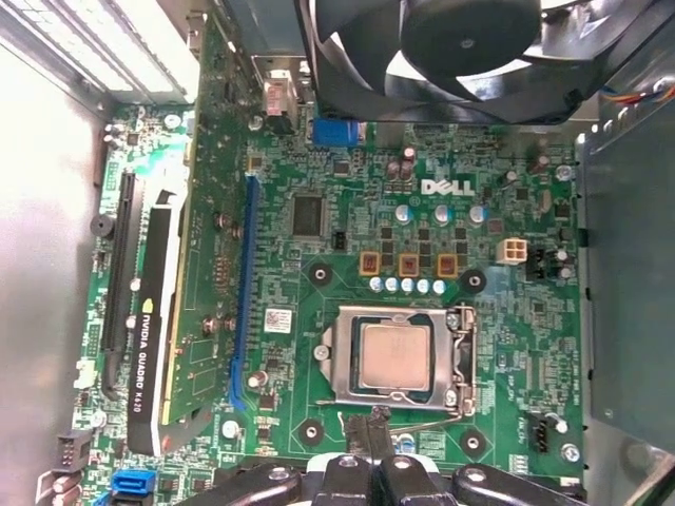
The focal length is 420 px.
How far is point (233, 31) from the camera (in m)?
0.167
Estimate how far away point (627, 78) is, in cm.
17.4
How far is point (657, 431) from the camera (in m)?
0.155
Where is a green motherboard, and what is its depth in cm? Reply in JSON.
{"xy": [348, 231], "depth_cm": 20.9}
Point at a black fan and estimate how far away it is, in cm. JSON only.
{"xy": [390, 60], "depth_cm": 13.8}
